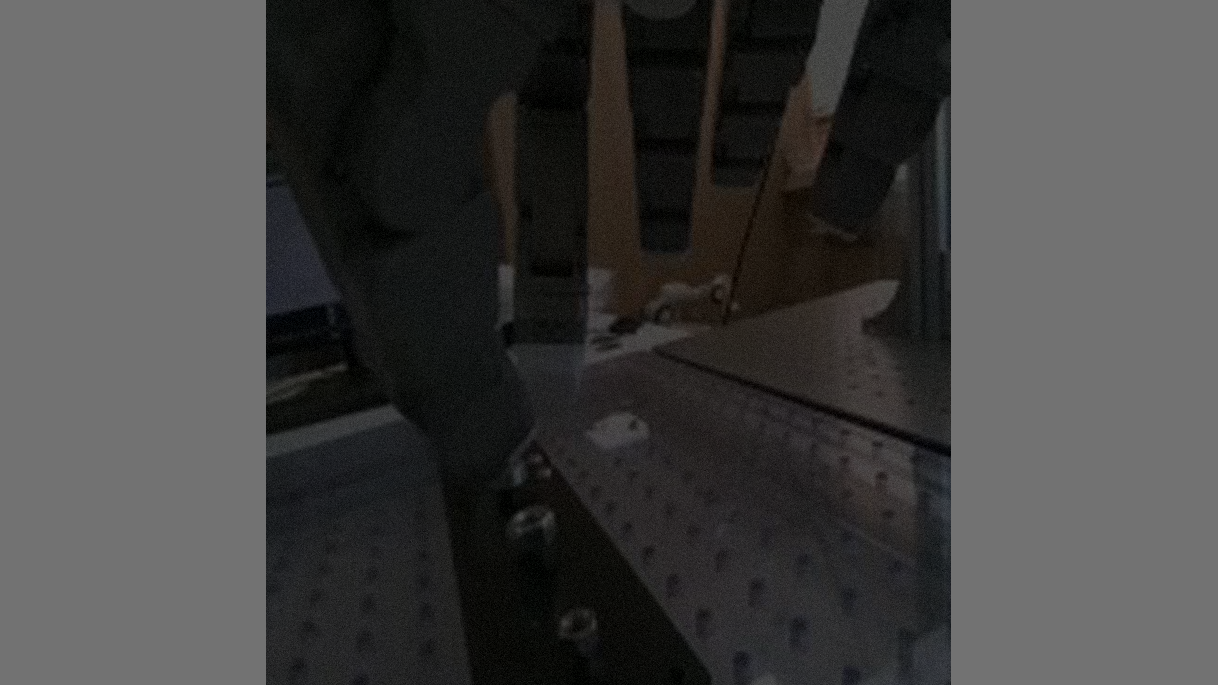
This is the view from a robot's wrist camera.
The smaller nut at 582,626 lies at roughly one hundred sixty-eight millimetres from the camera.
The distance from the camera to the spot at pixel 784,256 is three thousand three hundred twenty-nine millimetres.
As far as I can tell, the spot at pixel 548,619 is one hundred ninety-four millimetres from the camera.
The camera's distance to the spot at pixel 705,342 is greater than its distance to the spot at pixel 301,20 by five hundred thirty-four millimetres.
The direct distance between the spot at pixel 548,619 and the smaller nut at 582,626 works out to thirty-one millimetres.
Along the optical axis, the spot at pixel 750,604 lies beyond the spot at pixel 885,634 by twenty-seven millimetres.
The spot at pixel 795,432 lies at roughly three hundred twenty-three millimetres from the camera.
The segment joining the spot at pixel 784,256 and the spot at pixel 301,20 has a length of three thousand four hundred ninety-seven millimetres.
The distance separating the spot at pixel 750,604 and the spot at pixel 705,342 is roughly four hundred twenty-one millimetres.
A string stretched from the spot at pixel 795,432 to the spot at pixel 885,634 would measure one hundred sixty-four millimetres.
